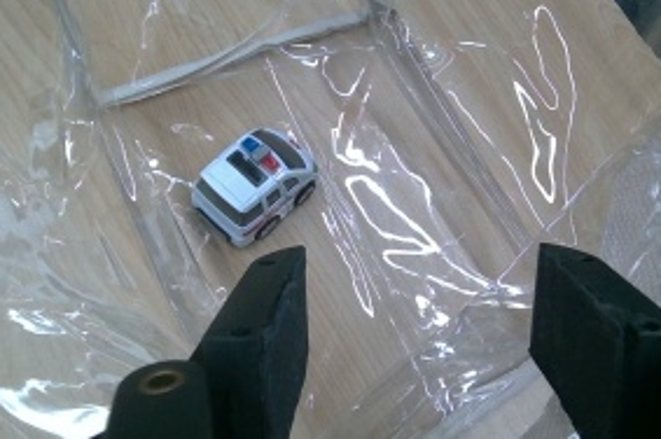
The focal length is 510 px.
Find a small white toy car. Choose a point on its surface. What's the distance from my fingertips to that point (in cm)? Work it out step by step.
Where the fingertips would meet: at (420, 276), depth ≈ 11.2 cm
Small white toy car: at (255, 183), depth ≈ 23.9 cm
Ahead = object depth - fingertip depth = 23.9 - 11.2 = 12.7 cm
Right of the fingertips ≈ -6.7 cm
Down from the fingertips ≈ -3.6 cm
Straight-line distance = √(ahead² + right² + down²) = √(12.7² + (-6.7)² + (-3.6)²) = 14.8 cm
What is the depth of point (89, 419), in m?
0.23
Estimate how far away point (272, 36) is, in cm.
30.8
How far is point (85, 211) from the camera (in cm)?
25.6
